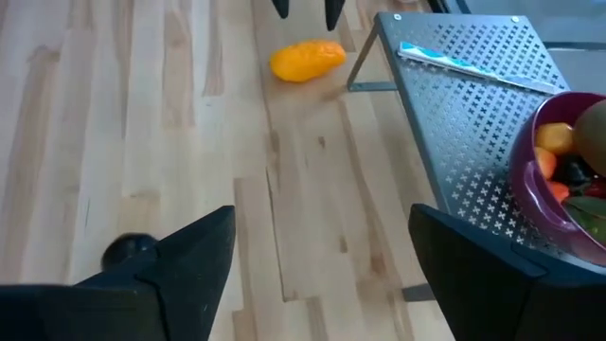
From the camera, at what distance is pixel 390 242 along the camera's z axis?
393 millimetres

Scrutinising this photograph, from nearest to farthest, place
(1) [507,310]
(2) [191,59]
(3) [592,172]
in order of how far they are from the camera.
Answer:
(1) [507,310] → (3) [592,172] → (2) [191,59]

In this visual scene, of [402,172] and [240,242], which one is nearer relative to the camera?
[240,242]

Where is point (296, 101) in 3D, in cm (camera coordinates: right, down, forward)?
(-0.5, -9.9, 45.8)

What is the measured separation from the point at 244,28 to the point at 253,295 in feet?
1.32

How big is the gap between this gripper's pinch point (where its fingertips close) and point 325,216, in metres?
0.29

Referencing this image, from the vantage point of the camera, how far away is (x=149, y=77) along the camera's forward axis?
1.428 feet

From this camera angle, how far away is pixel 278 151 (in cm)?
42.1

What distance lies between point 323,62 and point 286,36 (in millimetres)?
105

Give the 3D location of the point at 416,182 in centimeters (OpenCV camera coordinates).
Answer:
(16.3, 1.9, 43.5)

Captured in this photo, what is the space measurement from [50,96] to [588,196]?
582mm

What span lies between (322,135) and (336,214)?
0.12 meters

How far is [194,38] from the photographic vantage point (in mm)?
477

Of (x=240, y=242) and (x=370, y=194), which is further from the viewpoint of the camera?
(x=370, y=194)

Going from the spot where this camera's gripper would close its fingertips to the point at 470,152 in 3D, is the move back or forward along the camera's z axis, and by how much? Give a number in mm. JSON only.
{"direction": "forward", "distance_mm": 194}

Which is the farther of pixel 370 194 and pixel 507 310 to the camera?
pixel 370 194

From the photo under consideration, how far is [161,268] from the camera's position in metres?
0.06

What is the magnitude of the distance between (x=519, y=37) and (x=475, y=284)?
438mm

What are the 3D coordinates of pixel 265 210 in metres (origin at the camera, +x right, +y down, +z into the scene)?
(-0.043, 0.052, 0.385)

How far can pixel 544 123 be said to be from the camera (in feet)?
0.89

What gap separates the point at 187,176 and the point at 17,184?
186mm

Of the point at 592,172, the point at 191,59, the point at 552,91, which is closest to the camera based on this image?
the point at 592,172

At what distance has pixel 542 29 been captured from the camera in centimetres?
203.5

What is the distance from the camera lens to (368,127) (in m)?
0.46

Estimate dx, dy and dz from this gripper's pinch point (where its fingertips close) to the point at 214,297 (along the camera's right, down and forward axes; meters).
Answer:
(-0.034, 0.017, -0.024)

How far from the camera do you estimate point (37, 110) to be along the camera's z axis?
390 millimetres

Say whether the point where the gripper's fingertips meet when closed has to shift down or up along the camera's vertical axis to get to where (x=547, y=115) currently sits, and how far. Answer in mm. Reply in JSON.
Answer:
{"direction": "up", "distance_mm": 65}
